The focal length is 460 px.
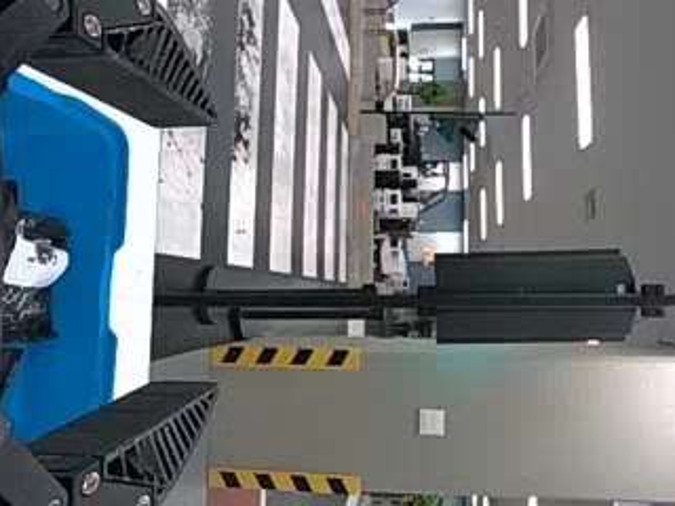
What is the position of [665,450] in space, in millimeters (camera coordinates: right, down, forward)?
(1543, 933, 1999)

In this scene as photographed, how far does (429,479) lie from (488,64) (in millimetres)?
7708

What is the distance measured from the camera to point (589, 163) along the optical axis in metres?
4.055

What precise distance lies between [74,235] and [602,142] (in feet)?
14.068

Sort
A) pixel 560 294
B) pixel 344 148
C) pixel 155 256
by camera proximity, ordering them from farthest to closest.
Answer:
pixel 344 148 > pixel 155 256 > pixel 560 294

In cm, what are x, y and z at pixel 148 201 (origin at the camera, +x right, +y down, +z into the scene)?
(-25.0, -6.9, 63.9)

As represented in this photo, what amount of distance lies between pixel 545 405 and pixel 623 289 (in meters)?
0.855

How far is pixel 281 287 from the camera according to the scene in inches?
144.34

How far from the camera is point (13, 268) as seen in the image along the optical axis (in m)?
0.403

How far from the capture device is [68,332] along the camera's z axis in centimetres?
44.8

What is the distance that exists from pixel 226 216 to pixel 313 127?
7.437ft

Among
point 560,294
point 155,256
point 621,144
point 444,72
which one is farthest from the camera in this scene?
point 444,72

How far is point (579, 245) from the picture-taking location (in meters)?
4.324

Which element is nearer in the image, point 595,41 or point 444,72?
point 595,41

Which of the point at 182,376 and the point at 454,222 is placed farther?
the point at 454,222

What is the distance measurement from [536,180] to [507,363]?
4.535m

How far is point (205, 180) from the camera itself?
241.4cm

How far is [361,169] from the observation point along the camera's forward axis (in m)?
7.433

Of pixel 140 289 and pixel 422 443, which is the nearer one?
pixel 140 289

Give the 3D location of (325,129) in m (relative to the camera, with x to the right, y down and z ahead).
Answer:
(-0.119, -1.382, 5.155)

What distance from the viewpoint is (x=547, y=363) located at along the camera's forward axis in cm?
214.3

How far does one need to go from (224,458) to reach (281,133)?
2.324m

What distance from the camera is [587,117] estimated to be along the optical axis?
4082mm
